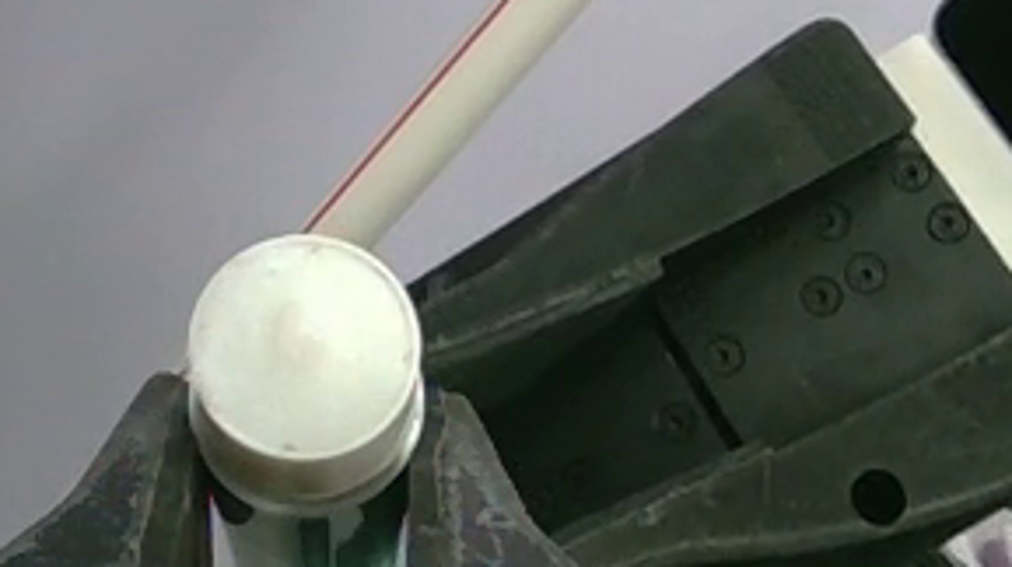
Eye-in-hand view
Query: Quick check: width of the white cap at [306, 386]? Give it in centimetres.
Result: 1.7
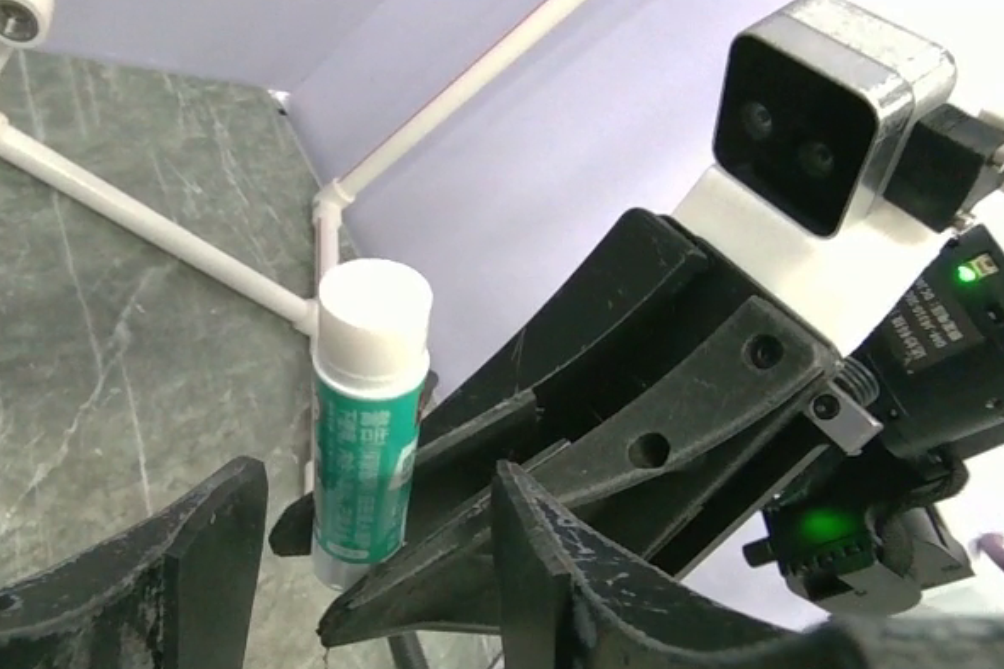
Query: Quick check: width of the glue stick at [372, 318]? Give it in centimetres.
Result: 1.7
